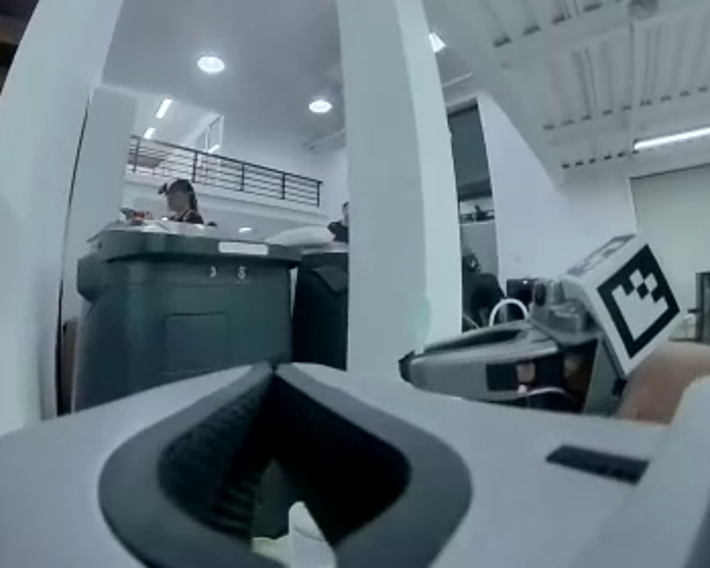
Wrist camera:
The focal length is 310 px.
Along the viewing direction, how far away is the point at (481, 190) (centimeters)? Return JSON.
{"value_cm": 622.0}
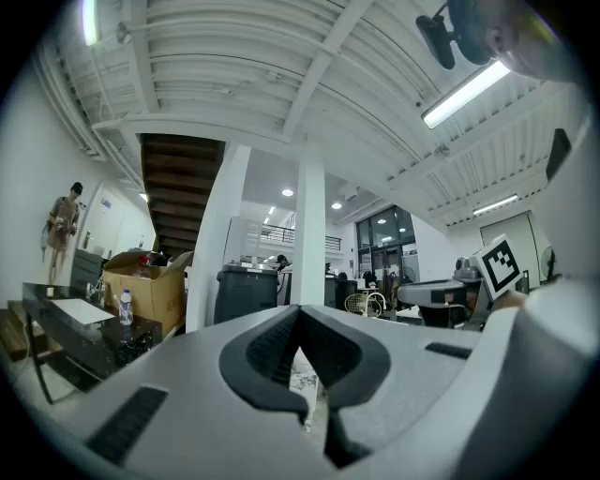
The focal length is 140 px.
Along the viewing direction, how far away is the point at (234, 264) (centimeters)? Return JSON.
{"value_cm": 121.9}
